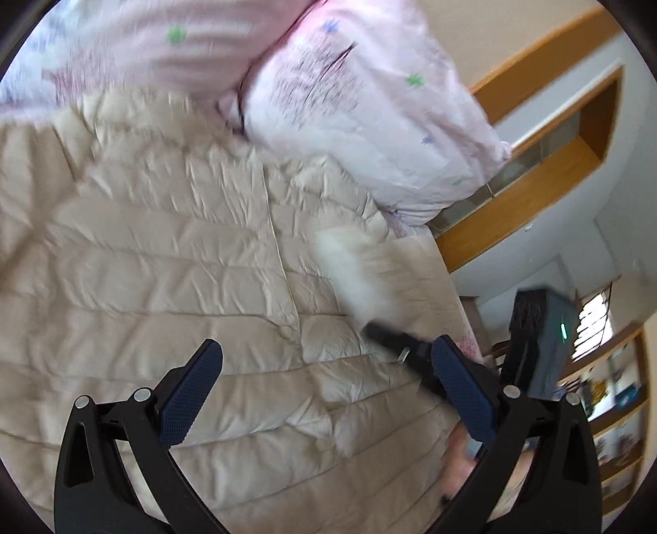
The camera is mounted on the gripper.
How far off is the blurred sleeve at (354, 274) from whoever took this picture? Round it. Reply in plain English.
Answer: That's 27 cm.
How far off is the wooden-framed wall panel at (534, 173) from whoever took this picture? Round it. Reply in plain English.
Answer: That's 118 cm.
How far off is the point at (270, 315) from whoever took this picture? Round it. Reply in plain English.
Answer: That's 19 cm.
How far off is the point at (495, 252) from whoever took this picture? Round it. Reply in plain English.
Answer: That's 161 cm.
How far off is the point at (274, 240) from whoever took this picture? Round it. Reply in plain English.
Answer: That's 24 cm.
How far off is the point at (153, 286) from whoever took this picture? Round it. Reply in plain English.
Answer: That's 14 cm.
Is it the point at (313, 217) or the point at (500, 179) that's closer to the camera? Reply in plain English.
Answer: Going with the point at (313, 217).
